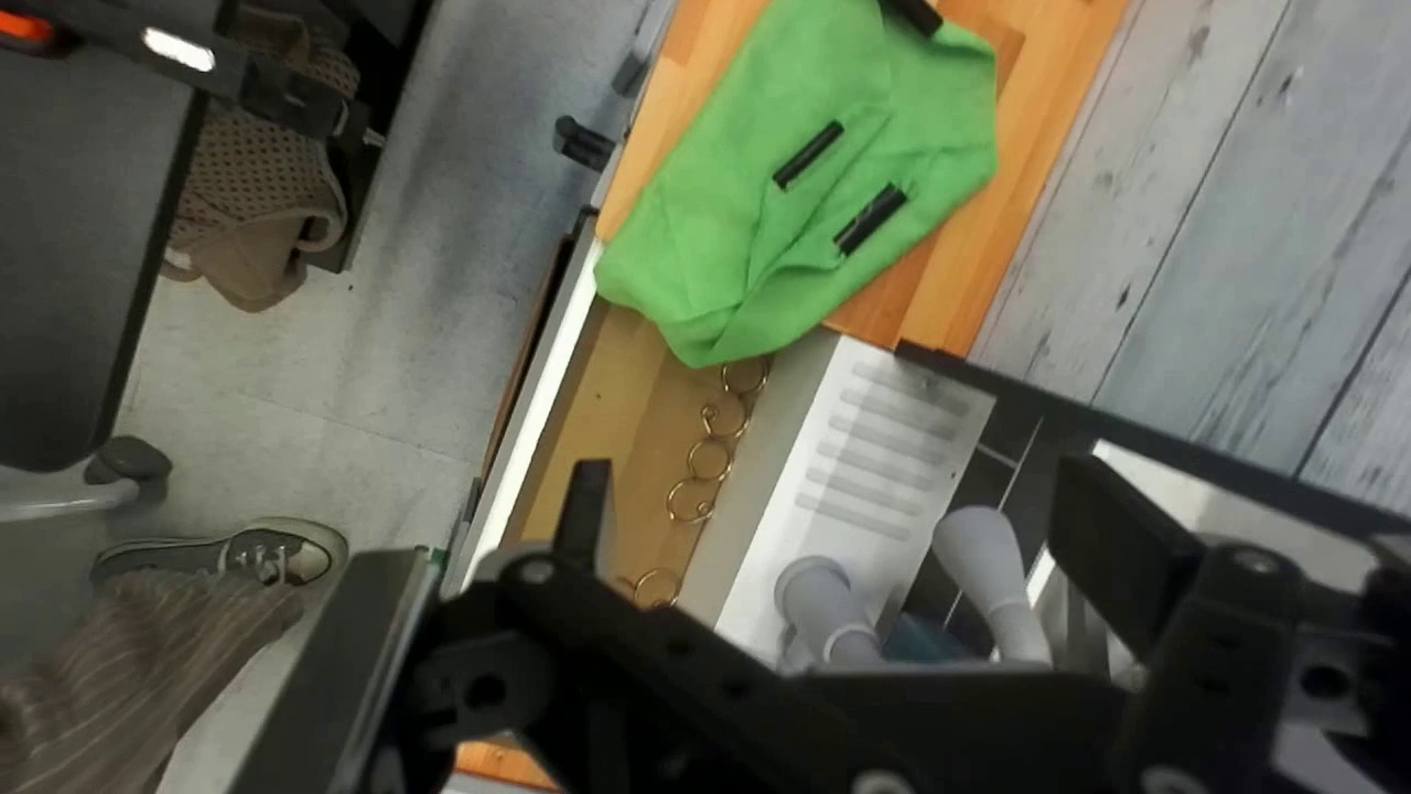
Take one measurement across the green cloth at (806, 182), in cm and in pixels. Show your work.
Real size ≈ 13.7 cm
Edge pixels: (701, 111), (906, 250)
Apparent size = sqrt((906 - 701)^2 + (250 - 111)^2) = 248 px
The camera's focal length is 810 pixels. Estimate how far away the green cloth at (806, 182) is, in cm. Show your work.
Distance = focal length * real size / apparent size = 810 * 13.7 / 248 = 44.7 cm
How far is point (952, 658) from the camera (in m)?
0.431
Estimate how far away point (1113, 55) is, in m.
0.485
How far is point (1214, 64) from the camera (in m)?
0.410
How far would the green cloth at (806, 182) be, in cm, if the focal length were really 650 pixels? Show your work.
Distance = focal length * real size / apparent size = 650 * 13.7 / 248 = 35.9 cm
